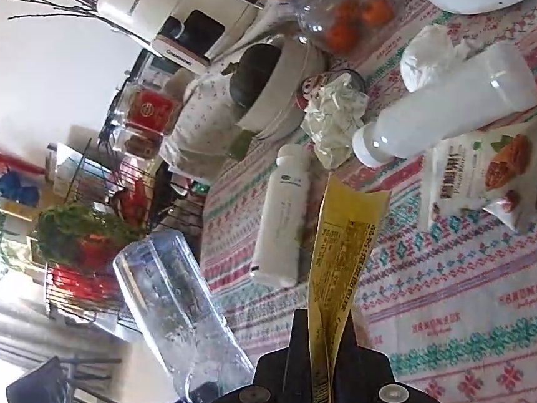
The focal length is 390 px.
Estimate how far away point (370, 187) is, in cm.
36.0
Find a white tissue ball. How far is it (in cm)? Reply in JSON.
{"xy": [430, 61], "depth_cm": 28.9}
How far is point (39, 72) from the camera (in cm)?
93.3
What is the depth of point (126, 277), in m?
0.24
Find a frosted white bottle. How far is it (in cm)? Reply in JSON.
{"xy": [445, 120], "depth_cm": 25.9}
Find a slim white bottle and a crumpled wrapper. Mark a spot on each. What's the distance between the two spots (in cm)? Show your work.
Slim white bottle: pixel (283, 226), depth ≈ 39.7 cm
Crumpled wrapper: pixel (336, 114), depth ≈ 37.3 cm
Difference in the image plane ≈ 12.5 cm
Depth difference = 39.7 − 37.3 = 2.4 cm
Total distance = √(difference in the image plane² + depth difference²) = √(12.5² + 2.4²) = 12.7 cm
